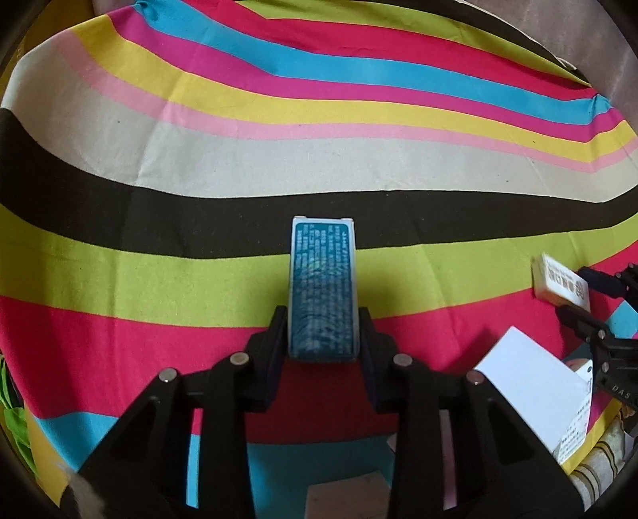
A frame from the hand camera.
Camera-to-point x=299, y=437 range?
About 3.9 inches.

Please identify which of point x=260, y=447 and point x=261, y=67 is nearest the camera.
Pretty sure it's point x=260, y=447.

What's the distance between point x=281, y=168 and point x=256, y=69?
5.7 inches or so.

